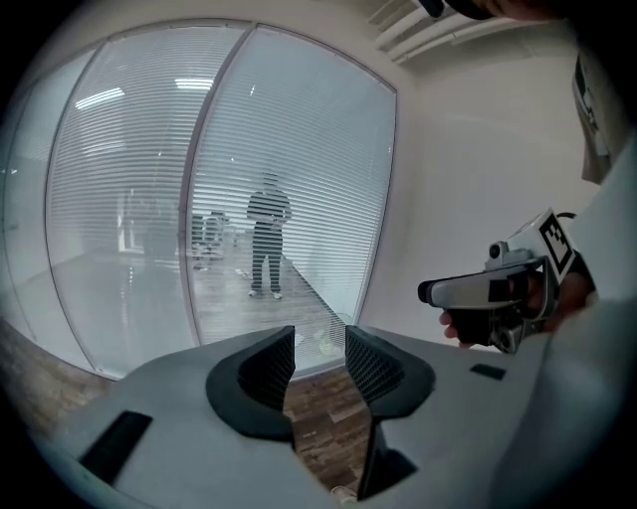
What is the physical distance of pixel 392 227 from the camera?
39.08 inches

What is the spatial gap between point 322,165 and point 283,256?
54.0 cm

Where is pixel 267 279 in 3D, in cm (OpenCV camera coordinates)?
(-27.5, 13.6, 76.6)

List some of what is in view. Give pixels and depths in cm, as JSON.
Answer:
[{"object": "blinds", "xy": [290, 149], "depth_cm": 65.3}]

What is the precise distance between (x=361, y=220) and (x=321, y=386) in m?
1.346

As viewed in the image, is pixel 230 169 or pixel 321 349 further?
pixel 321 349

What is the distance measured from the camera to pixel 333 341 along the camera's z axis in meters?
1.118

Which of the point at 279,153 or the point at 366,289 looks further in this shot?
the point at 366,289

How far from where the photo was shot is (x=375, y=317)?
3.549 feet

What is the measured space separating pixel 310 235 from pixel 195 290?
0.660m

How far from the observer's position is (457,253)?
2.389 ft

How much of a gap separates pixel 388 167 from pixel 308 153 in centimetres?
62.1

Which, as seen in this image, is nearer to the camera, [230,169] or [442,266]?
[230,169]

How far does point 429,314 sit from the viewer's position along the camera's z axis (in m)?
0.827

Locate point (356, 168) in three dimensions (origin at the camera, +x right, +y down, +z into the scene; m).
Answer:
(0.232, -0.530, 0.837)

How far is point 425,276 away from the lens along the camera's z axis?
0.859 metres

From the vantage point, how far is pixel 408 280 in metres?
0.931

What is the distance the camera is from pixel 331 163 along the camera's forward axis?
2.503 feet
